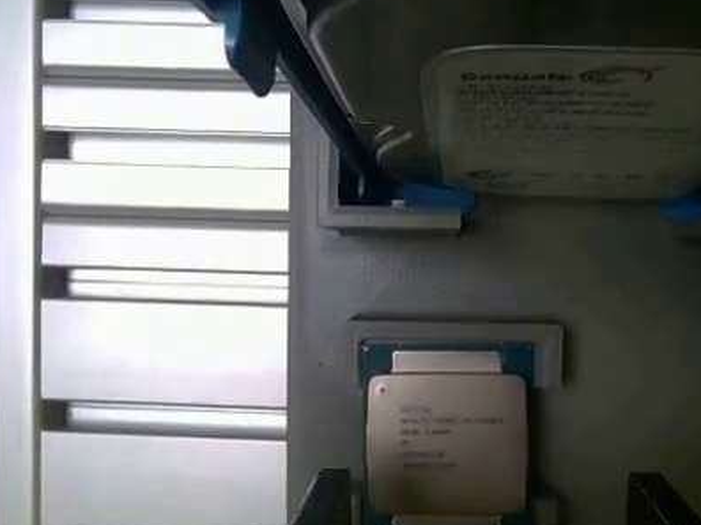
Between pixel (x=370, y=357) and pixel (x=137, y=416), the greater distance from the camera belongs to pixel (x=137, y=416).
The distance from the camera to pixel (x=69, y=129) comes out to 21cm.
distance from pixel (x=275, y=209) to pixel (x=528, y=131) is roughly 11cm
Checking pixel (x=528, y=131) against pixel (x=275, y=209), the farther from the camera turns out to be pixel (x=275, y=209).
Pixel (x=184, y=149) appears at a camera distance of 21cm.
The straight-line distance between pixel (x=69, y=129) and pixel (x=184, y=149) is 3cm.
